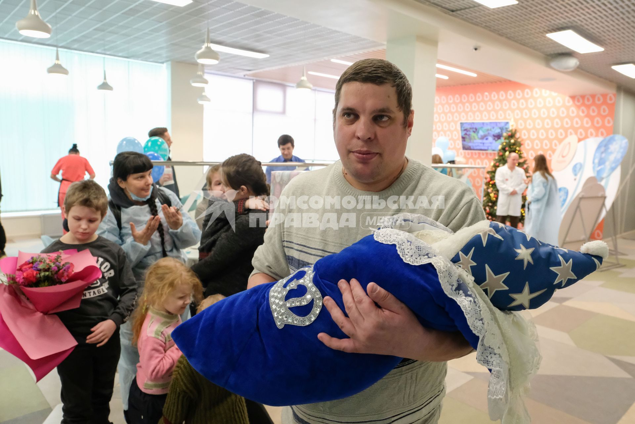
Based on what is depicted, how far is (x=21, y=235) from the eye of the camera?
790 cm

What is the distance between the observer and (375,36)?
5359 mm

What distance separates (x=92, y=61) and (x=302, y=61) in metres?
4.20

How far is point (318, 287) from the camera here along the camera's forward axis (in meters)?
0.89

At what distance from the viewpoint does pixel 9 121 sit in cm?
790

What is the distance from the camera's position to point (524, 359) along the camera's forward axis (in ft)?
2.73

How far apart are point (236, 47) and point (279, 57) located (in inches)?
42.4

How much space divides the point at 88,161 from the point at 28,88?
76.1 inches

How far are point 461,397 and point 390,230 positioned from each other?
251 cm

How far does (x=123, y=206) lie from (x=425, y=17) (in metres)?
3.80

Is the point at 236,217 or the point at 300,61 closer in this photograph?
the point at 236,217

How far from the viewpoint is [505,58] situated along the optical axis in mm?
6336

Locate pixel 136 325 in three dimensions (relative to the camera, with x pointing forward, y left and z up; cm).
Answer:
(201, 83, -52)

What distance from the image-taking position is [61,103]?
8453 mm

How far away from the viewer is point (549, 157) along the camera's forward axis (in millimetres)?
9648

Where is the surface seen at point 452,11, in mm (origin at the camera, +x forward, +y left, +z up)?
(4836, -1487, 2204)

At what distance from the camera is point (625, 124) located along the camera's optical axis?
8.94 m

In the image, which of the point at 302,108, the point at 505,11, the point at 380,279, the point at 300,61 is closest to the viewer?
the point at 380,279

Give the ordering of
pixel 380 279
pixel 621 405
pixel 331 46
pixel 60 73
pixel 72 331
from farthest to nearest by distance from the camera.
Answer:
pixel 331 46 → pixel 60 73 → pixel 621 405 → pixel 72 331 → pixel 380 279

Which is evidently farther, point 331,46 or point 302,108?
point 302,108

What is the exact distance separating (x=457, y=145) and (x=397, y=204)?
35.4 feet

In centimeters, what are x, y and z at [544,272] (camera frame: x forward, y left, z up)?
(80, -41, -11)

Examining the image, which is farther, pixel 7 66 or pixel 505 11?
pixel 7 66
